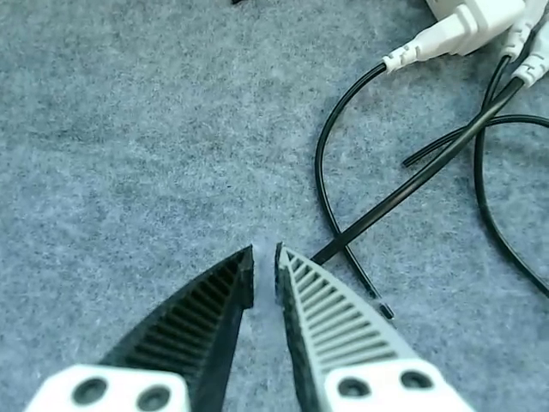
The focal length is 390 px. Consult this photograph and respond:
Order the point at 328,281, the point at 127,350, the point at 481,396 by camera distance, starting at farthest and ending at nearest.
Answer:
the point at 481,396, the point at 328,281, the point at 127,350

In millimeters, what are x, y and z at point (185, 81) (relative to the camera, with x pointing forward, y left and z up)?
(183, 42, 58)

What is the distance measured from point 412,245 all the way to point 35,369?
0.168 metres

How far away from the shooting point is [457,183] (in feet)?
0.563

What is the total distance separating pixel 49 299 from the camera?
167 millimetres

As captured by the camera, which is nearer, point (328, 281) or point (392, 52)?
point (328, 281)

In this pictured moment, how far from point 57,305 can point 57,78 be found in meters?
0.106

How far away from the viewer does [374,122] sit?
17.8 centimetres

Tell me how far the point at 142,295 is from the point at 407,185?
119 millimetres

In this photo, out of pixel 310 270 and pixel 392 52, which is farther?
pixel 392 52

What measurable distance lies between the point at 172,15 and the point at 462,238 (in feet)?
0.558

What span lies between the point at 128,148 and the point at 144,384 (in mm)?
129

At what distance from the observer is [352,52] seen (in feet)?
0.604

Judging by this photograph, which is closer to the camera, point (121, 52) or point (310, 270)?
point (310, 270)

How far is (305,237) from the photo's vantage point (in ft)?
0.555

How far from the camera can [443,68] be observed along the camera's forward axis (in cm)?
18.1

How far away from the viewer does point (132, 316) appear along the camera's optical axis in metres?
0.165

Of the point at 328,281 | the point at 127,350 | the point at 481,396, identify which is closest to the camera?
the point at 127,350

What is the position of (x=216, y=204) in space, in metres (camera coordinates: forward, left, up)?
(0.172, 0.026, 0.000)

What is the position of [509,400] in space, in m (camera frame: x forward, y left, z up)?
(0.156, -0.095, -0.079)

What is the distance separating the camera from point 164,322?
0.312 ft

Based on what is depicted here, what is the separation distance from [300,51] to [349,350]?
14.3 centimetres

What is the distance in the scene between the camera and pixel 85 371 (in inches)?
2.93
